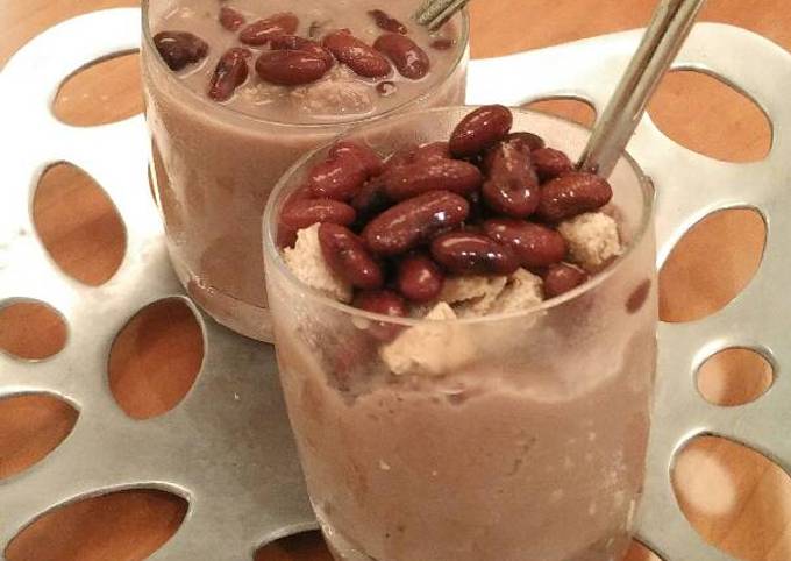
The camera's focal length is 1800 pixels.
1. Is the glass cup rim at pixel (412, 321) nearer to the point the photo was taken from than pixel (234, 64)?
yes
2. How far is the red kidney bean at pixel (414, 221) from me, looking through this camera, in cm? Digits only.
30.6
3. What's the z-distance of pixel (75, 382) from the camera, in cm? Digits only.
39.2
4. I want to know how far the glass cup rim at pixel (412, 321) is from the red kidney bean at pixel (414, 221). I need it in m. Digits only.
0.019
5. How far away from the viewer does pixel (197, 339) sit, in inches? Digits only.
16.3
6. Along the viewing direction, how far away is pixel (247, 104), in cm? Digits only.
37.2
